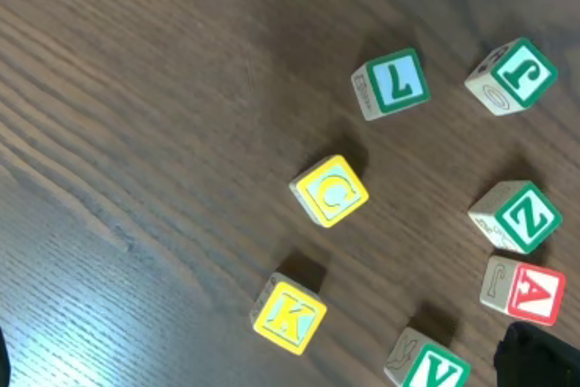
**Question:** Sideways move to line up with the light-wood cube at pixel [514, 213], please.
(A) left: 14.8 cm
(B) right: 14.8 cm
**Answer:** B

**Question:** Are the gripper fingertips closer than 40 cm to the yellow-faced cube at pixel [329, 190]?
(A) Yes
(B) No
**Answer:** A

**Question:** find the forward offset of the light-wood cube at pixel [514, 213] from the fingertips along the gripper's axis
(A) 34.6 cm
(B) 17.2 cm
(C) 24.4 cm
**Answer:** B

